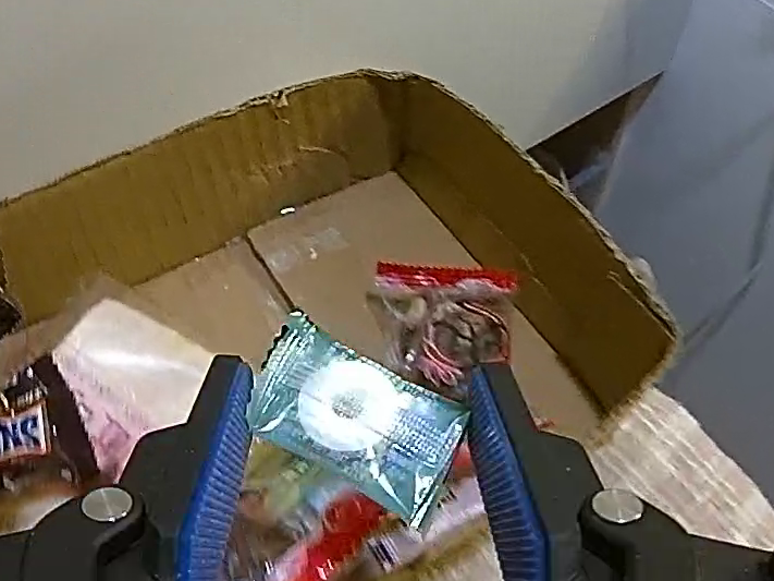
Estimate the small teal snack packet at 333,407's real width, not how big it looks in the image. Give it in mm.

21

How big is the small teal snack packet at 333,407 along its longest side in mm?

40

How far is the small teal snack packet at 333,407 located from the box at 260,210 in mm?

175

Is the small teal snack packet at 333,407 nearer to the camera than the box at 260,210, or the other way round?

small teal snack packet

